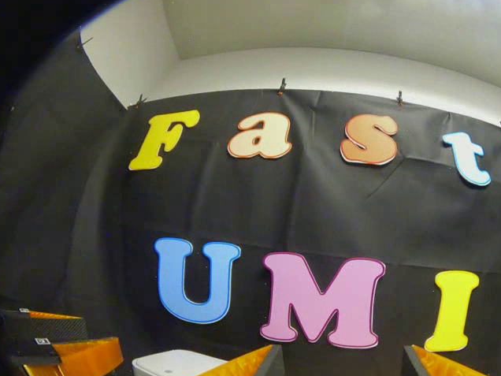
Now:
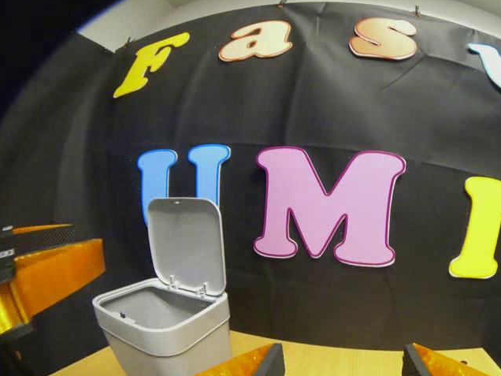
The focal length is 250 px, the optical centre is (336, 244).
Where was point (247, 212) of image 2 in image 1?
[255, 304]
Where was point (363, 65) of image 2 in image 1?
[351, 172]
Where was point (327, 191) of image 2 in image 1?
[321, 291]
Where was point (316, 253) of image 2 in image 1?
[313, 338]
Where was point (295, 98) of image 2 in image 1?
[295, 206]
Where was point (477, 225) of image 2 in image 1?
[447, 310]
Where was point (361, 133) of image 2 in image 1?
[349, 241]
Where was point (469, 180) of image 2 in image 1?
[438, 275]
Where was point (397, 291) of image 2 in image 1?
[382, 366]
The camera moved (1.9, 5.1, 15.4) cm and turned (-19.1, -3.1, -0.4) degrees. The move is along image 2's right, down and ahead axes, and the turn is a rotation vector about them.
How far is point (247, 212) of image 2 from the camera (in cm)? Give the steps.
Match in image 1: (255, 304)
Lens distortion: too large to triangulate
Estimated depth ≈ 62.9 cm
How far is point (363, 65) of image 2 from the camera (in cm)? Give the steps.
Match in image 1: (351, 172)
Lens distortion: too large to triangulate
Estimated depth ≈ 53.3 cm
